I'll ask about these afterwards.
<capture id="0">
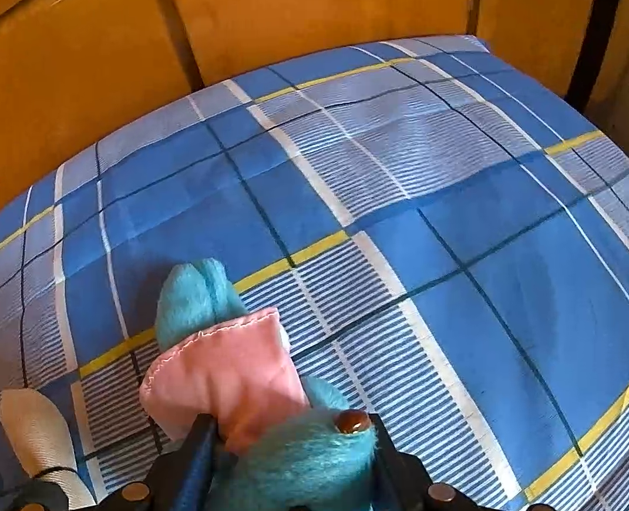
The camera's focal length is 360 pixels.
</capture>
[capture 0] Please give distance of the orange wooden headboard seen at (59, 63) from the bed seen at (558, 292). Approx. 416 millimeters.
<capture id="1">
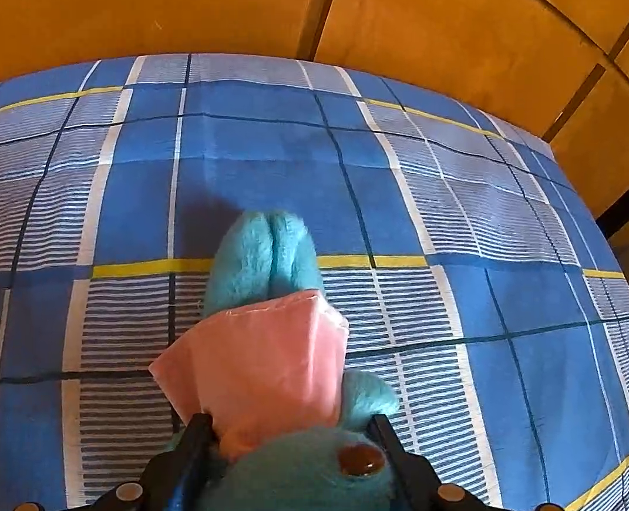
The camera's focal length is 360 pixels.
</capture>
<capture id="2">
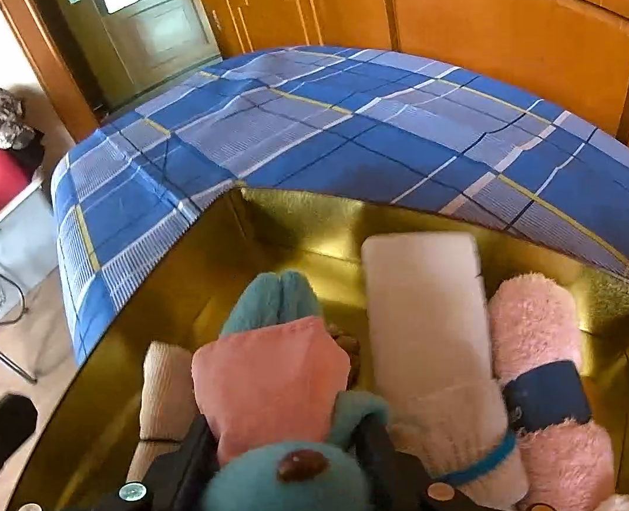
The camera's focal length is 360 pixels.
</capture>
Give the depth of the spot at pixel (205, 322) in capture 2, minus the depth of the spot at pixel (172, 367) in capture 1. 103 millimeters.
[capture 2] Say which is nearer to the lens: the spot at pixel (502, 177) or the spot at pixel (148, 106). The spot at pixel (502, 177).
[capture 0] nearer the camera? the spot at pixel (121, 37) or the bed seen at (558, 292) The bed seen at (558, 292).
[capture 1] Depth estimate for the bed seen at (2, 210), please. Approx. 141 millimeters.
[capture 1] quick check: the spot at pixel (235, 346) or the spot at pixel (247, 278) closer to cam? The spot at pixel (235, 346).
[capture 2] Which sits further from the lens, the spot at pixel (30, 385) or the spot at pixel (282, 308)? The spot at pixel (30, 385).
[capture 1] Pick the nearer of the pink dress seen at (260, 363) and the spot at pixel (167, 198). The pink dress seen at (260, 363).
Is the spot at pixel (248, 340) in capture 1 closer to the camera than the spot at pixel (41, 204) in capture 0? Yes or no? Yes.
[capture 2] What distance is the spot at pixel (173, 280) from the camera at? Approx. 202 millimeters.
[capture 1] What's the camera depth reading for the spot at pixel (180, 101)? Approx. 223 millimeters.
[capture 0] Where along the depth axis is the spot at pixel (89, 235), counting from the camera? Approx. 219 millimeters.
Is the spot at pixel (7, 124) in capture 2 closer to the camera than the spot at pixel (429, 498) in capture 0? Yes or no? No.
